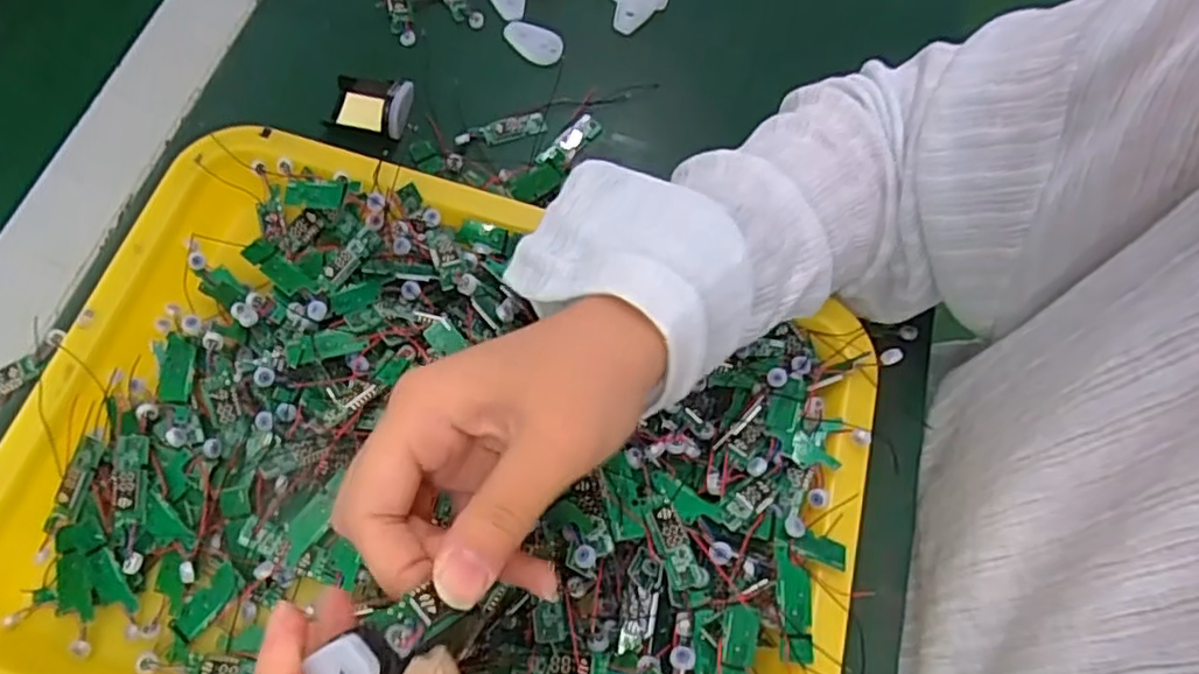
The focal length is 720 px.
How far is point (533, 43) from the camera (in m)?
0.412
